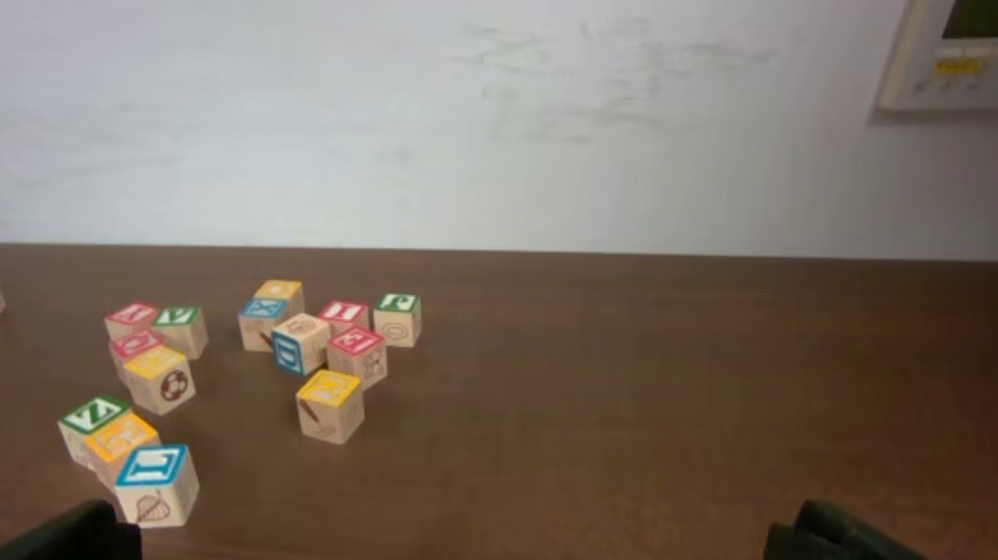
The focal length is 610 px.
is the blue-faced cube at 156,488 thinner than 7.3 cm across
Yes.
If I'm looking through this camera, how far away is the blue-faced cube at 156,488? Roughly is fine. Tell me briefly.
Its depth is about 30 cm.
